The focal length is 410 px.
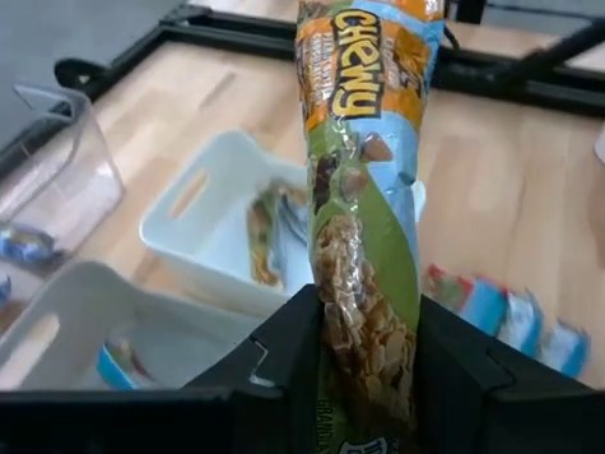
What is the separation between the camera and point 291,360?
0.07m

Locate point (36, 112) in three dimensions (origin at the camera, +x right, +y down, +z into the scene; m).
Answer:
(-0.332, -0.143, 0.527)

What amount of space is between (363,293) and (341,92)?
47 millimetres

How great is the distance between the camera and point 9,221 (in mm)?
438

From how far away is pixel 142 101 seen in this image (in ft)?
1.81

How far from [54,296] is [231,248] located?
14.8cm

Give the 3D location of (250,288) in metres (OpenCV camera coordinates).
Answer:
(-0.034, 0.041, 0.275)

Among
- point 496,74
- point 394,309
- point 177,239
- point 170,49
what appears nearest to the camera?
point 394,309

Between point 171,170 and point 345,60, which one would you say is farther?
point 171,170

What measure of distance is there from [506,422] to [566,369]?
0.932 feet

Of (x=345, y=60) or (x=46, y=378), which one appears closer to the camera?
(x=345, y=60)

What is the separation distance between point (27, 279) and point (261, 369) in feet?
1.34

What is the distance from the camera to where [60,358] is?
11.38 inches

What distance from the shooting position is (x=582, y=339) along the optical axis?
11.39 inches

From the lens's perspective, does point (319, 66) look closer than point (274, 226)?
Yes

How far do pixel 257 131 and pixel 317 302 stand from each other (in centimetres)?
42.8

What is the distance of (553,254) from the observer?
1.177 ft

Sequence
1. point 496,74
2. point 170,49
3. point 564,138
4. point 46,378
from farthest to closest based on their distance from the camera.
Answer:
point 170,49, point 496,74, point 564,138, point 46,378

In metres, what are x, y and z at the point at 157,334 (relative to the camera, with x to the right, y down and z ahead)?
(-0.115, 0.085, 0.330)

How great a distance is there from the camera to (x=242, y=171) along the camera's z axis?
1.296 ft

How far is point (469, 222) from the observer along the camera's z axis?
389 mm

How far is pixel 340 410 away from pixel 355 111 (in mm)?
65

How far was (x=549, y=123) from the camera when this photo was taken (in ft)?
1.53
